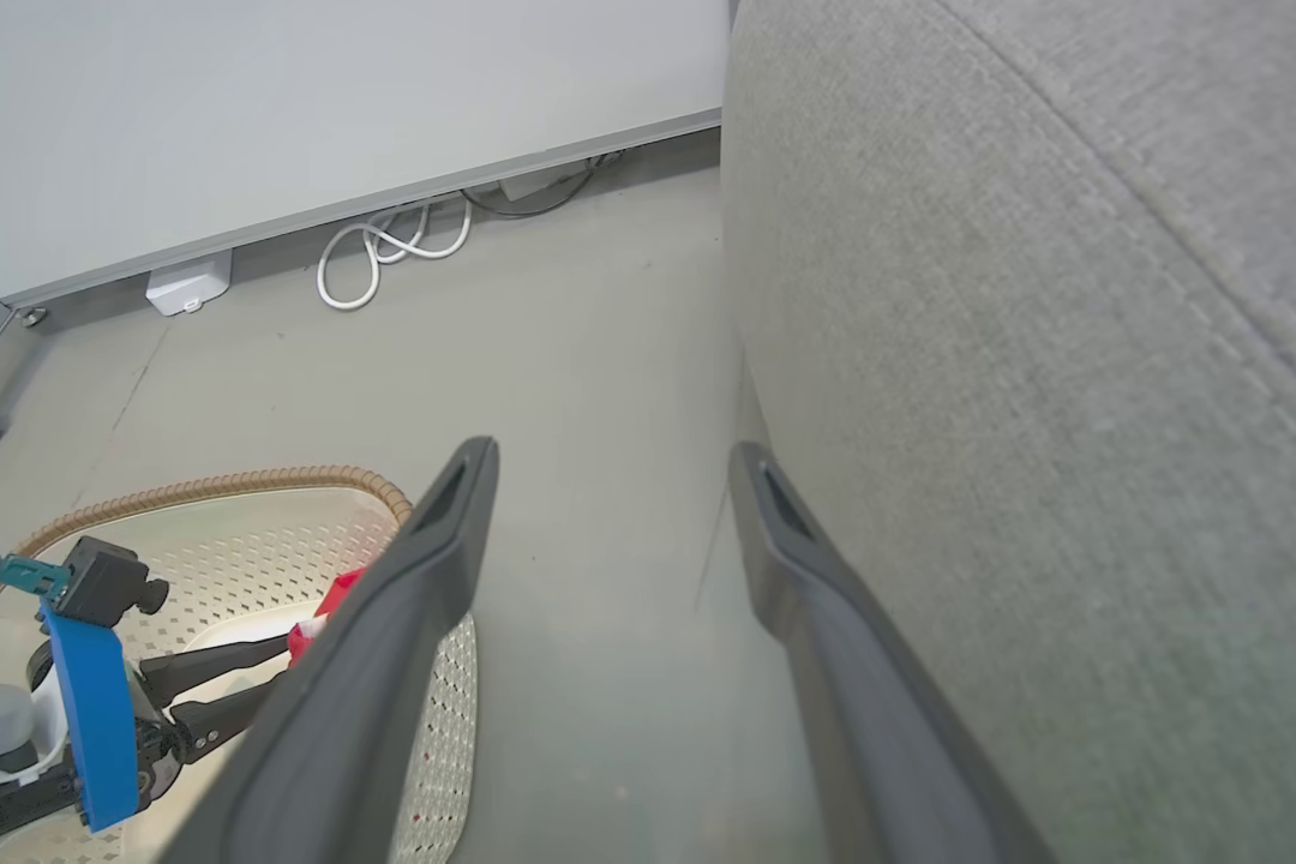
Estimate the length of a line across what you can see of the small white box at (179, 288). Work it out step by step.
Physical span ≈ 10.3 cm
Opposite edges: (146, 298), (230, 274)
Span in pixels = √((230 − 146)² + (298 − 274)²) = 87 px
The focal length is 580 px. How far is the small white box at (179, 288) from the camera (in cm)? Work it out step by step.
Distance from the camera = focal length × physical span / span in pixels = 580 × 10.3 / 87 = 68.7 cm
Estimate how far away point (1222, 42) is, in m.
0.099
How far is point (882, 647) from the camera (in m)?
0.066
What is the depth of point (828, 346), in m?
0.192
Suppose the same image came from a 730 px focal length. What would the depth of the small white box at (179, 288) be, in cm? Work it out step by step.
Distance from the camera = focal length × physical span / span in pixels = 730 × 10.3 / 87 = 86.4 cm
